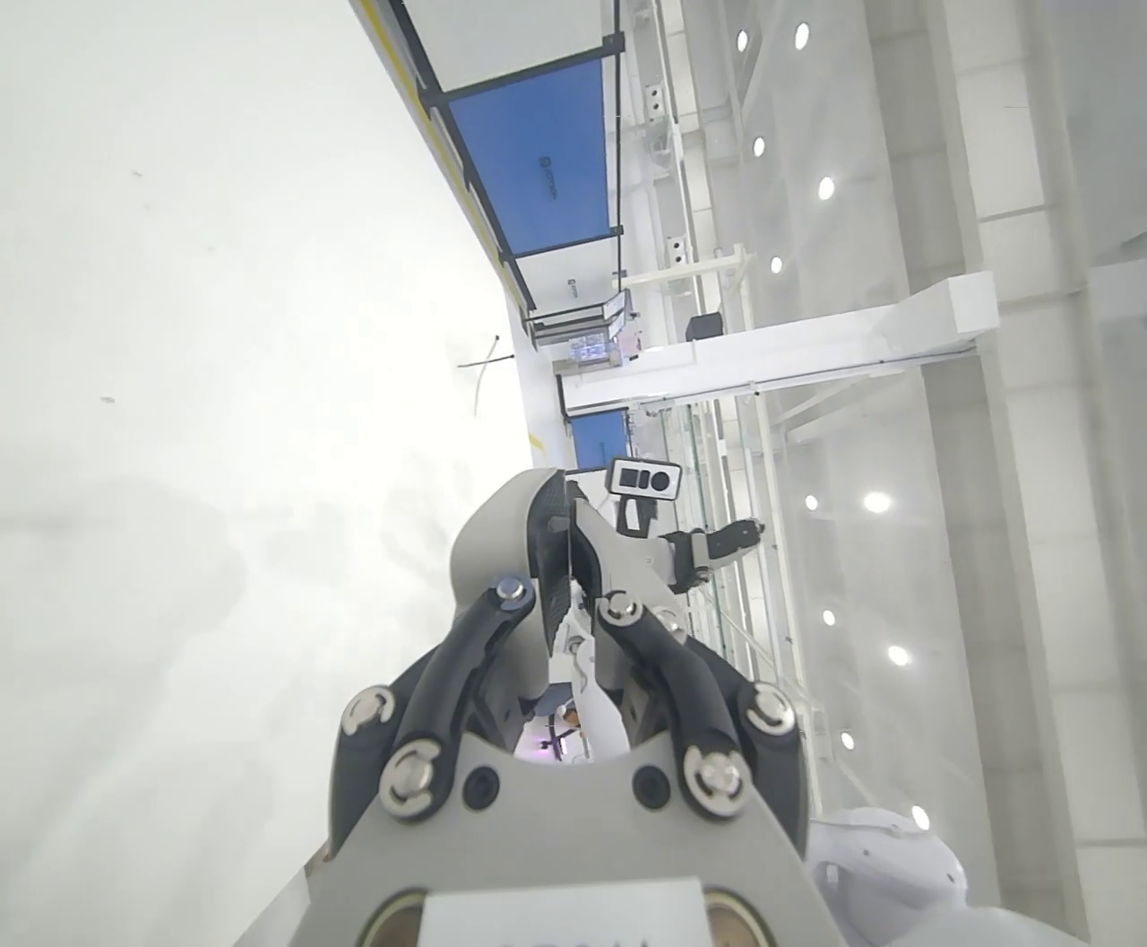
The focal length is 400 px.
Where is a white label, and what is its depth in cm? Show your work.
Pixel: (634, 912)
Opposite edges: (423, 912), (704, 912)
Size in the image = 704 - 423 = 281 px
Actual size ≈ 3.4 cm
Depth = focal length * actual size / size in the image = 400 * 3.4 / 281 = 4.8 cm
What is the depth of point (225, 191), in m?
0.18
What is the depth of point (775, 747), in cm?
6.5
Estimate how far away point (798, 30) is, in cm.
356.3
